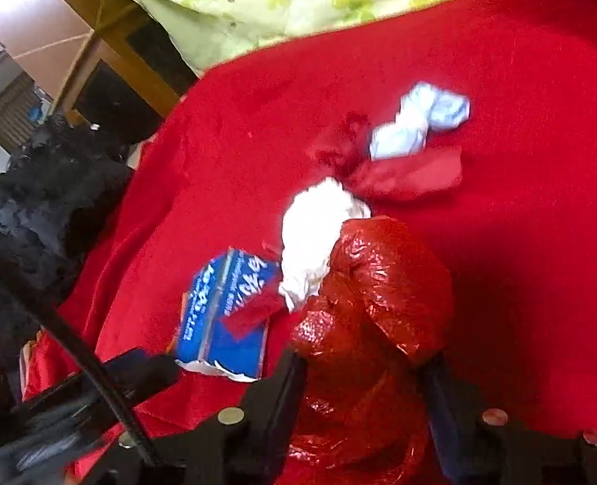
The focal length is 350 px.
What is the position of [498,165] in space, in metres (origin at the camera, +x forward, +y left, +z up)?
(0.180, -0.119, 0.048)

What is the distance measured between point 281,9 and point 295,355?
75.9 cm

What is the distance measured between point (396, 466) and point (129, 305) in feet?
1.51

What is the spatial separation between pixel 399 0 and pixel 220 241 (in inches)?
22.35

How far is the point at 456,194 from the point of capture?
0.626ft

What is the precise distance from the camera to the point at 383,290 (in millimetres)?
100

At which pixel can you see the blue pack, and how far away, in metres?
[224,308], 0.226 metres

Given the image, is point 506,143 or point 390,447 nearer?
point 390,447

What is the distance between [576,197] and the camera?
0.14 metres

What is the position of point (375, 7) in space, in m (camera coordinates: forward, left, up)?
(0.563, -0.131, 0.473)

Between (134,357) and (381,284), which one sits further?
(134,357)

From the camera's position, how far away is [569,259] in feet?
0.41

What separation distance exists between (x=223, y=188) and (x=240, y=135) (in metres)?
0.12

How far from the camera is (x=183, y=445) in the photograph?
7.2 centimetres

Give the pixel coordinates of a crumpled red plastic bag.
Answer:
(380, 313)

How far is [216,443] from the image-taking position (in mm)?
67

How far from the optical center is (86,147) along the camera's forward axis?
2.737 ft

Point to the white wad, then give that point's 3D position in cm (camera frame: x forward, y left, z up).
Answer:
(316, 233), at (17.6, -0.9, 0.4)

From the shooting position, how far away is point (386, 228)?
114mm

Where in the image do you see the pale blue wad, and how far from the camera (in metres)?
[419, 118], 0.210 metres

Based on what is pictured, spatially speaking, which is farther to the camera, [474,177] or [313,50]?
[313,50]

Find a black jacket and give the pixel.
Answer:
(32, 211)
